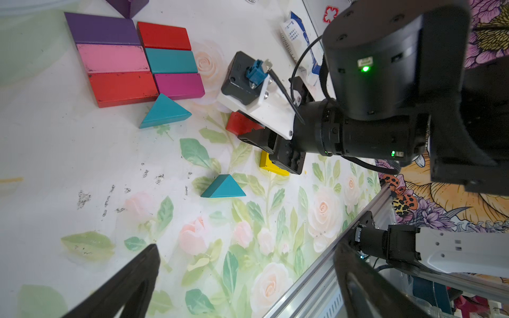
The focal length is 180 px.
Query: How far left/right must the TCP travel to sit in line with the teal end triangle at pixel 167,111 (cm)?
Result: Left 9 cm.
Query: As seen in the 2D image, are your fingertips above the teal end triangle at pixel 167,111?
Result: No.
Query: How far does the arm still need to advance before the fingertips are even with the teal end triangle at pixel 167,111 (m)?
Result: Around 0.14 m.
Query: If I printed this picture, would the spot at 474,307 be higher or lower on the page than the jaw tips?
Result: Lower.
